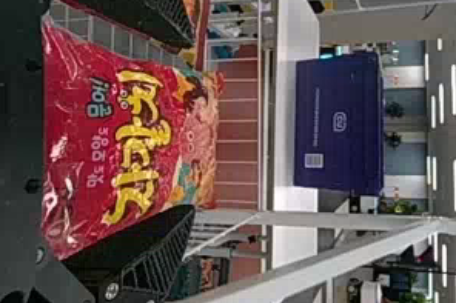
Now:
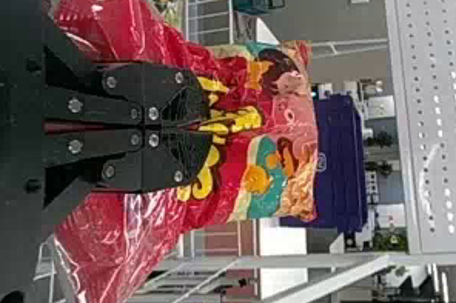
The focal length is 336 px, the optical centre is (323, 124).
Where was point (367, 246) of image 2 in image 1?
[371, 214]
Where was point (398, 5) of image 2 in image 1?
out of view
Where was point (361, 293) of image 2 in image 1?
hidden
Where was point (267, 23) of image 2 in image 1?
out of view
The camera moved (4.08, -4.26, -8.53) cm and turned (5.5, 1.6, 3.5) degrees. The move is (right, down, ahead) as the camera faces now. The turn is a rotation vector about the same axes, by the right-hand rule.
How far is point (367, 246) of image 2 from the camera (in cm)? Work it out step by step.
Match in image 1: (371, 214)
Lens distortion: small
Without the rotation = (371, 214) rotated by (-5.5, -1.6, -3.5) degrees = (369, 246)
Parallax in x = 369 - 367 = 2 px, too small to triangulate
Depth by eye ≈ 885.7 cm
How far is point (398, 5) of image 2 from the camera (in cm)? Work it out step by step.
Match in image 1: out of view, so can't triangulate
Depth by eye ≈ 50.7 cm
